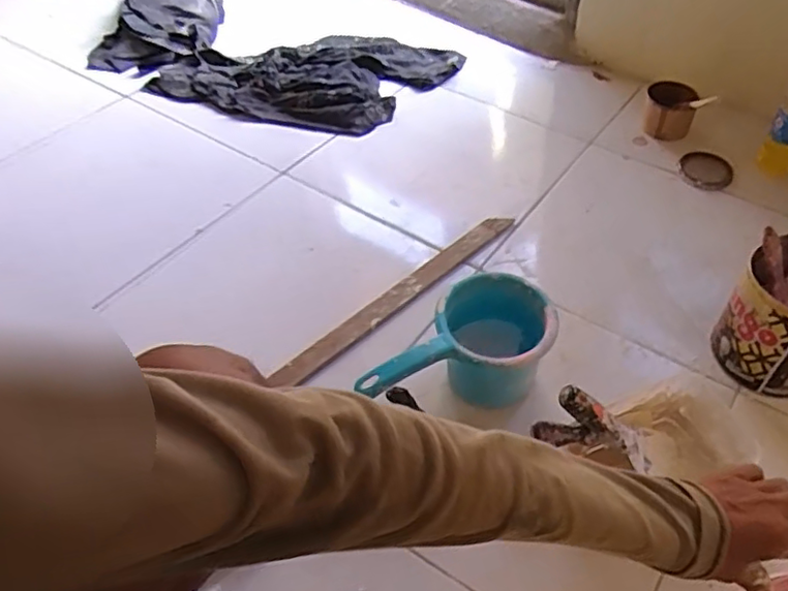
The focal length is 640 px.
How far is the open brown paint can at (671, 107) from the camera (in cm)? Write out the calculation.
Endpoints: (669, 80), (669, 141)
True span ≈ 11.8 cm
Apparent span = 141 − 80 = 61 px
Depth = focal length × true span / apparent span = 640 × 11.8 / 61 = 123.8 cm
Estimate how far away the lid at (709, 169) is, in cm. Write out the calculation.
Endpoints: (678, 161), (733, 179)
True span ≈ 10.4 cm
Apparent span = √((733 − 678)² + (179 − 161)²) = 58 px
Depth = focal length × true span / apparent span = 640 × 10.4 / 58 = 114.8 cm
